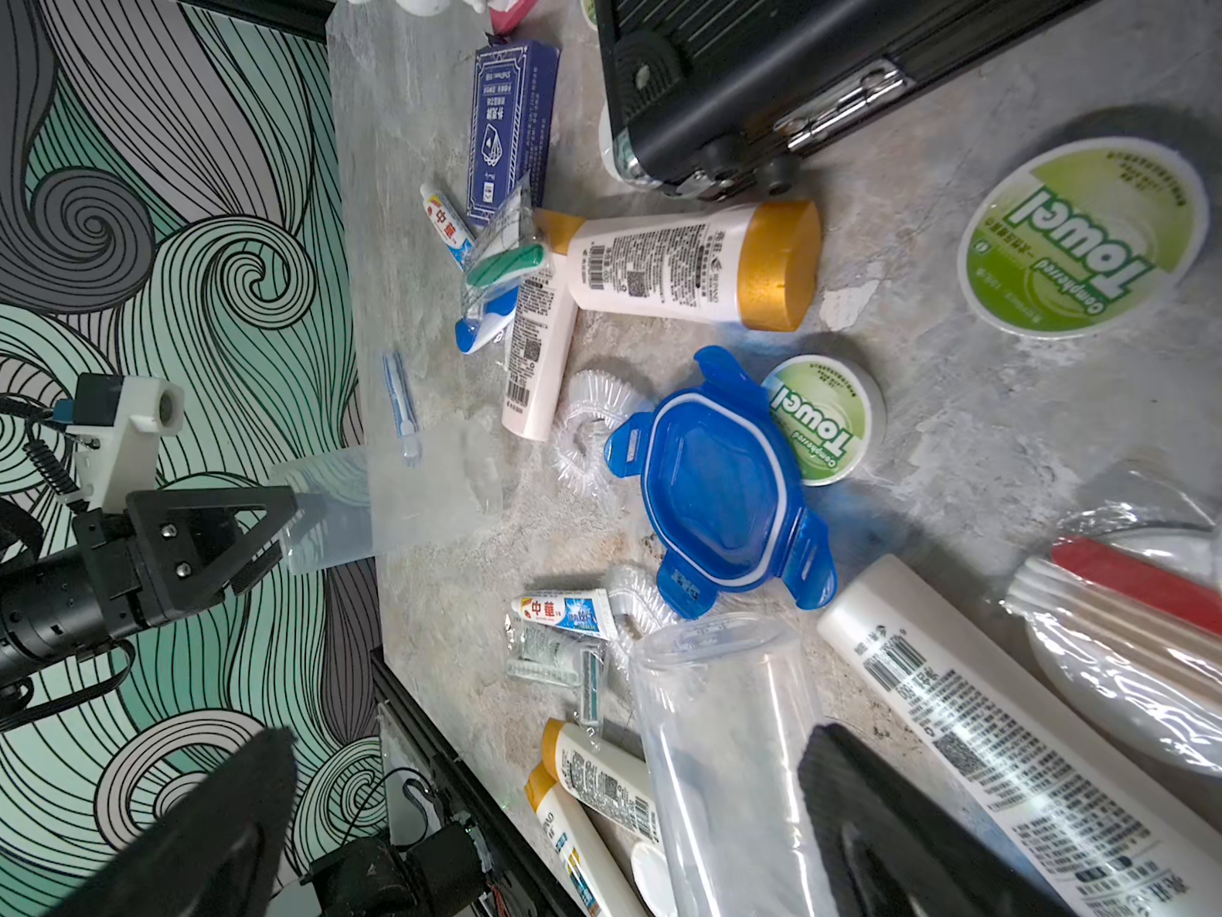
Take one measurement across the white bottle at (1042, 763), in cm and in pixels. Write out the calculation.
Real size ≈ 3.6 cm
Opposite edges: (995, 820), (1081, 719)
Size in the image = √((1081 - 995)² + (820 - 719)²) = 133 px
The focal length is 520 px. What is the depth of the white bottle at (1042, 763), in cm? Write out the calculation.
Depth = focal length × real size / size in the image = 520 × 3.6 / 133 = 14.1 cm
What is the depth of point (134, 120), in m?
0.518
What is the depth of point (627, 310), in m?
0.255
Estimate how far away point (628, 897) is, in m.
0.331
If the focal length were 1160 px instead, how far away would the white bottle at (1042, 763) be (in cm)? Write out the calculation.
Depth = focal length × real size / size in the image = 1160 × 3.6 / 133 = 31.4 cm
